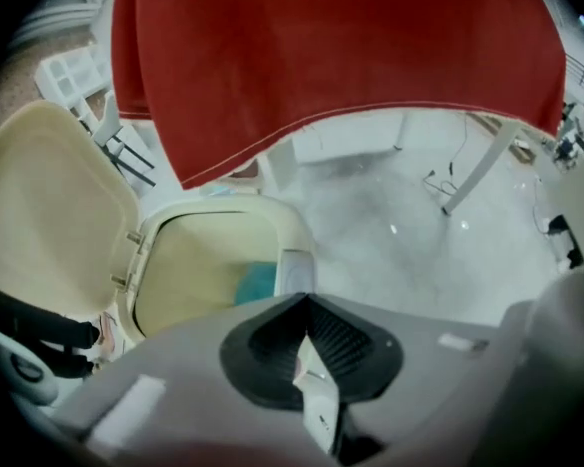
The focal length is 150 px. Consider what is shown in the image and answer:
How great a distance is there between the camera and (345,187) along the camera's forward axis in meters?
0.65

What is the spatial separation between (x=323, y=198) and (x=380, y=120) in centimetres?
57.1

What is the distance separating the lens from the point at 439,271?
42.0 centimetres

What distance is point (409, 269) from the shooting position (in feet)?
1.48

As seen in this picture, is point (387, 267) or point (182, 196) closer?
point (387, 267)

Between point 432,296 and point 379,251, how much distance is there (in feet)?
0.86

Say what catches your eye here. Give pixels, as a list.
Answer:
- open bin (217, 216)

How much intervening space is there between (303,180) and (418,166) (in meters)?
0.67

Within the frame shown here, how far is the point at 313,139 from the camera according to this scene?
0.71 m

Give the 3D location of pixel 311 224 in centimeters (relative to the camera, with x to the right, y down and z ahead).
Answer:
(7.8, -3.6, 59.6)

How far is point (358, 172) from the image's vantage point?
67.2cm

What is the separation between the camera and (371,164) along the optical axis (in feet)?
2.24

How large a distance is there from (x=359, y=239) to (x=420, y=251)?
0.25 m

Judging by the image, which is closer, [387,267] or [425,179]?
[387,267]

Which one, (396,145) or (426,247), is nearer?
(426,247)

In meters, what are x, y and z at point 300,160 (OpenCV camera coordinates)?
(0.043, -0.398, 0.763)

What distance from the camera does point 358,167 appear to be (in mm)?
686

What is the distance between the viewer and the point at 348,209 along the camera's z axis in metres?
0.59
